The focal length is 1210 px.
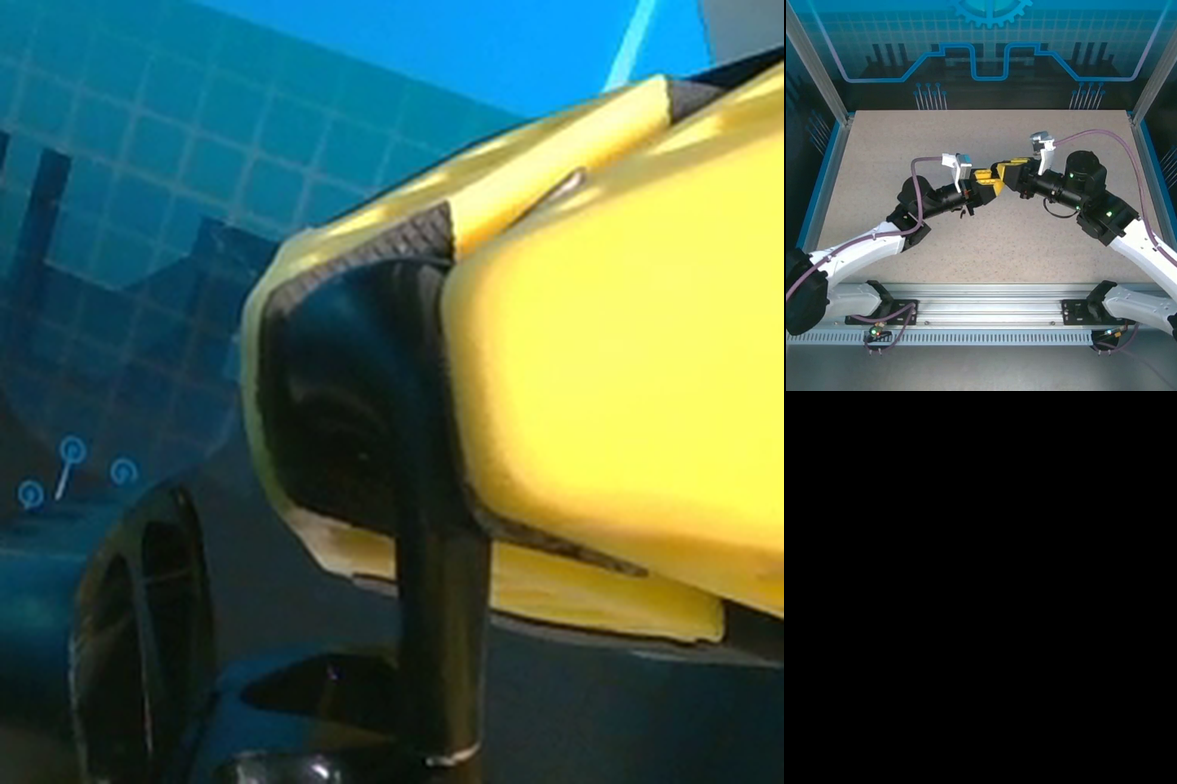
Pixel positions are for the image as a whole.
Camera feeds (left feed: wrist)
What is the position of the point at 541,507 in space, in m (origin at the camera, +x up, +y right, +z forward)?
(-0.007, 0.009, 0.072)

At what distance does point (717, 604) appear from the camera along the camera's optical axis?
0.122 m

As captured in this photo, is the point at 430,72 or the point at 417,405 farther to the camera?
the point at 430,72

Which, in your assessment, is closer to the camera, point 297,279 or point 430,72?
point 297,279

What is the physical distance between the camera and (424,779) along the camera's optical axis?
0.076 m

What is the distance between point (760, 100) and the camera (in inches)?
3.43

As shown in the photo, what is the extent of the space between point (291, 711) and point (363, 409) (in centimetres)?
2.7

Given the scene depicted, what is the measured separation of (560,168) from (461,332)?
40 millimetres

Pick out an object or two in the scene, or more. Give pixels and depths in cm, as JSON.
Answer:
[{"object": "round lid", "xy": [20, 689], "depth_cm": 6.5}, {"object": "black earbud", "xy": [433, 604], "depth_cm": 7.6}]

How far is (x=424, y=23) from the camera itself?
66.4 cm

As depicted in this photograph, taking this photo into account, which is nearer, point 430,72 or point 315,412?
point 315,412

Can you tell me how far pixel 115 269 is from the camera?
2.366 ft

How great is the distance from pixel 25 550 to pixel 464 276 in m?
0.032

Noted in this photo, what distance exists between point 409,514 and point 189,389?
66.0cm

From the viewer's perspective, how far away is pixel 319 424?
0.082 m

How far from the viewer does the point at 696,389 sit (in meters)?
0.071

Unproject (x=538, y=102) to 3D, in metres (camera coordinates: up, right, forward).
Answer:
(0.153, 0.077, 0.659)

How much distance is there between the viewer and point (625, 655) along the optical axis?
68.9 centimetres
